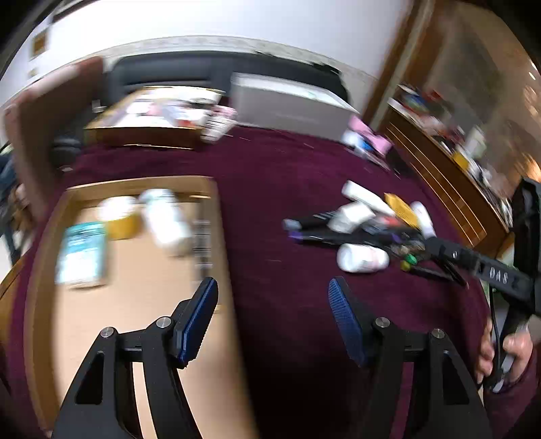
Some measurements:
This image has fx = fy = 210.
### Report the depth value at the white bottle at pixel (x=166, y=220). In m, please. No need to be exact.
Approx. 0.20 m

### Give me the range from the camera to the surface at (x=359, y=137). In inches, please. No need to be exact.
Approx. 19 in

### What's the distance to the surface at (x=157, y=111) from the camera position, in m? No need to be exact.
Approx. 0.33 m

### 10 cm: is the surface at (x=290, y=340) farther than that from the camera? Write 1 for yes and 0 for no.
1

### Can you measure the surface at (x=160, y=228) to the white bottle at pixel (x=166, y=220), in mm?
Approx. 11 mm

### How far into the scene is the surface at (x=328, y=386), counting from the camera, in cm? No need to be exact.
Approx. 15 cm

